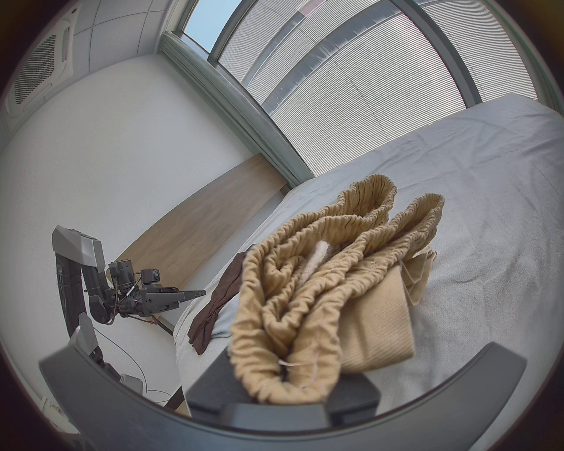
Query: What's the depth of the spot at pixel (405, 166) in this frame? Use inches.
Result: ~17.0 in
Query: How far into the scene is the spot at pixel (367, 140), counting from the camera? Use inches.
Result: ~36.7 in
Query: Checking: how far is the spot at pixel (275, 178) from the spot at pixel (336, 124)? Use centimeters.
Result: ~69.7 cm
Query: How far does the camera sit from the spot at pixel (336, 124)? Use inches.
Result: ~38.1 in
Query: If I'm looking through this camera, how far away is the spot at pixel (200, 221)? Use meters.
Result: ~0.917 m
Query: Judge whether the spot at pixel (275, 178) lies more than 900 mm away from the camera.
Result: yes
